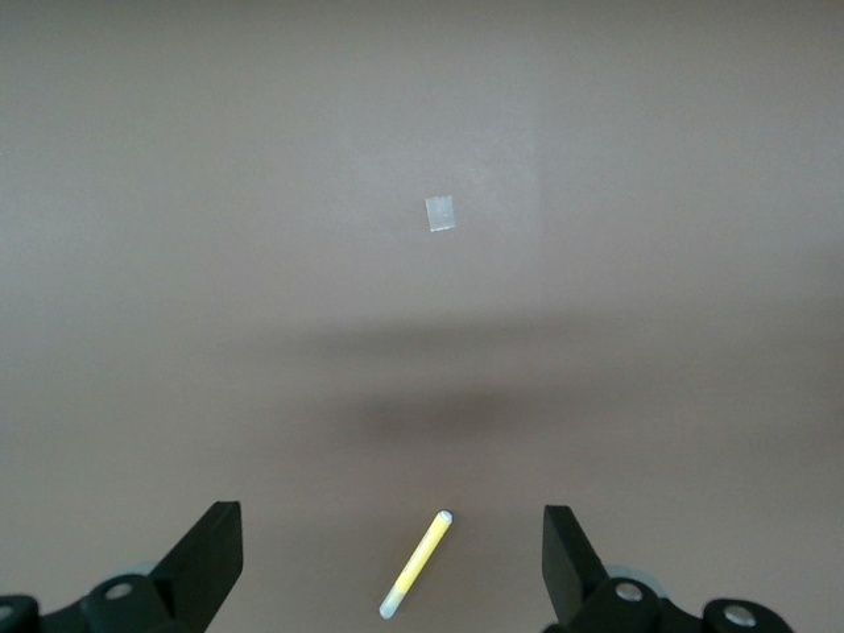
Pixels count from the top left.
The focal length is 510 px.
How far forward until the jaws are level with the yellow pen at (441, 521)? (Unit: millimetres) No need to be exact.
333 mm
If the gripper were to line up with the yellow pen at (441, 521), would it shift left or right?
right
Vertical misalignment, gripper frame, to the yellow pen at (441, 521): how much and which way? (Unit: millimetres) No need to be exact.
167 mm down
